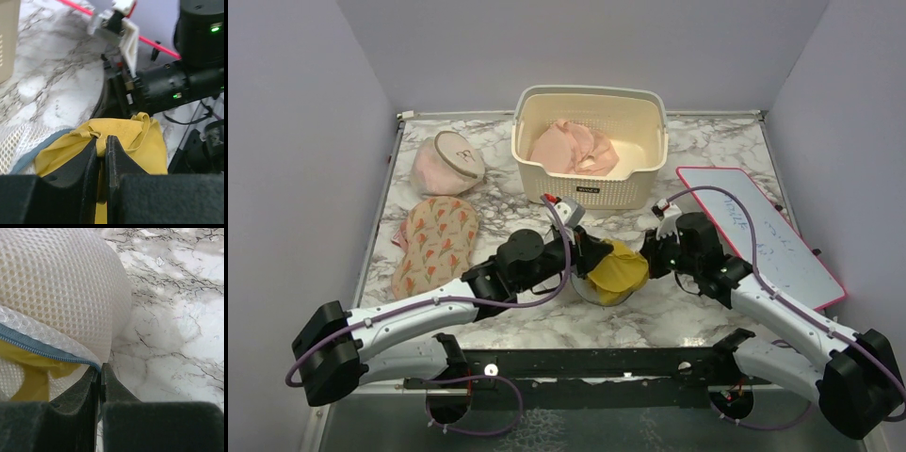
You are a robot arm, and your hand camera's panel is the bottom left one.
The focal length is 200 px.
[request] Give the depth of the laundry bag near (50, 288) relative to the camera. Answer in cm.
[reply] about 11.8 cm
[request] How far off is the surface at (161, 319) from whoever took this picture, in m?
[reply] about 0.222 m
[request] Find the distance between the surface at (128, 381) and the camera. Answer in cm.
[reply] about 23.6 cm
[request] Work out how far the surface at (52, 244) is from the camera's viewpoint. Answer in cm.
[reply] about 12.5 cm
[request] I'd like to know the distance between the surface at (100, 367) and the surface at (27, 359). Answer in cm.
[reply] about 4.5 cm
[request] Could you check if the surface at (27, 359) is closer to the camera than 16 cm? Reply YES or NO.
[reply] YES
